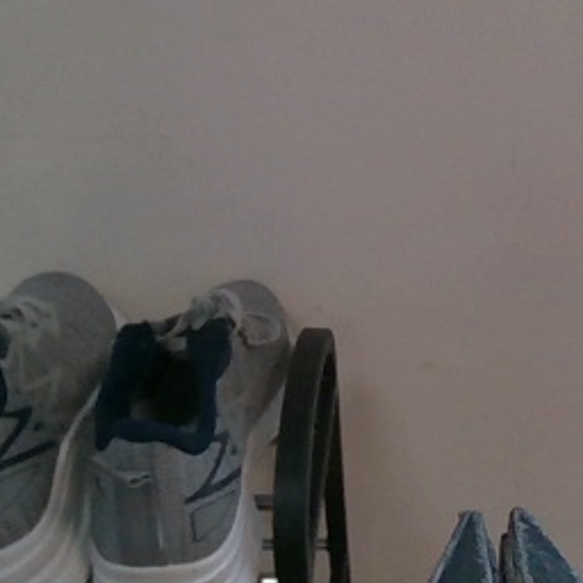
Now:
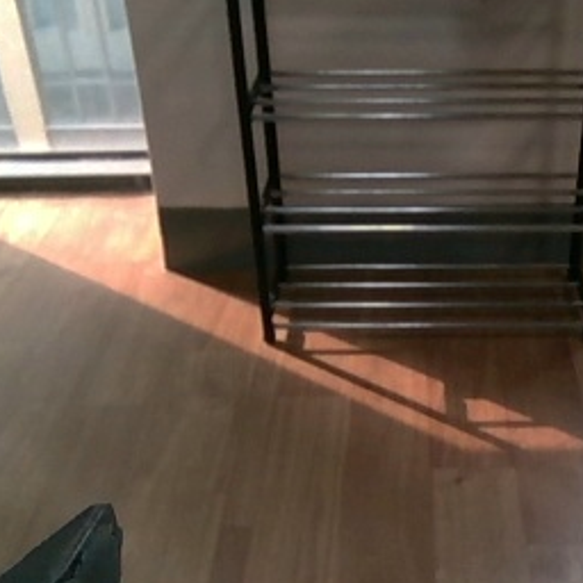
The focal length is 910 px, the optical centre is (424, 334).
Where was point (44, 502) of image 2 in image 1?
hidden
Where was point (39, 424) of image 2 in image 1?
hidden
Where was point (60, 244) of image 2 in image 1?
hidden
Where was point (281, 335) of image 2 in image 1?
hidden
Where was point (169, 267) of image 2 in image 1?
hidden
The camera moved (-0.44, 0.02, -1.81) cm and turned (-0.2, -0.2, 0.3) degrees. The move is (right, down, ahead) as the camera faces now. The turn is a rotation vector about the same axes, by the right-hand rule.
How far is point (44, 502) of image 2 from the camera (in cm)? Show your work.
Match in image 1: hidden, so can't triangulate
Depth ≈ 100.2 cm
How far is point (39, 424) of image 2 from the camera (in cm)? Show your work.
Match in image 1: hidden, so can't triangulate
Depth ≈ 111.8 cm
